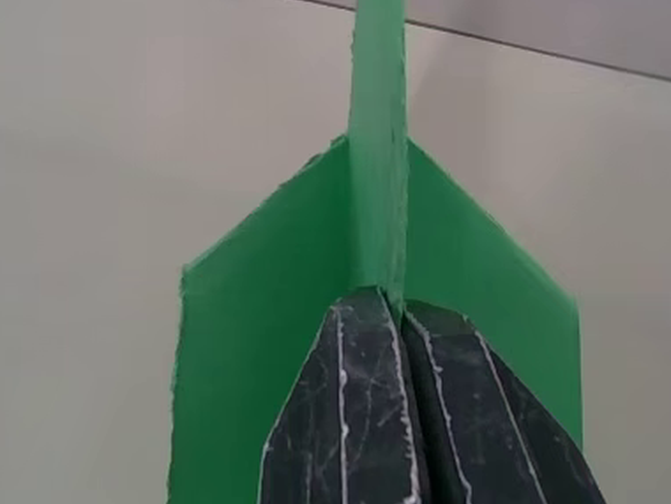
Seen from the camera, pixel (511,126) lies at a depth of 17.1 cm.
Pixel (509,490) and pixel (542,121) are 12.8 cm apart.
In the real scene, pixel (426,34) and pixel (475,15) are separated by 1.5 cm, point to point.
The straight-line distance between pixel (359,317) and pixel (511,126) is 10.7 cm.
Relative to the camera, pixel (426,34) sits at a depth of 18.0 cm.
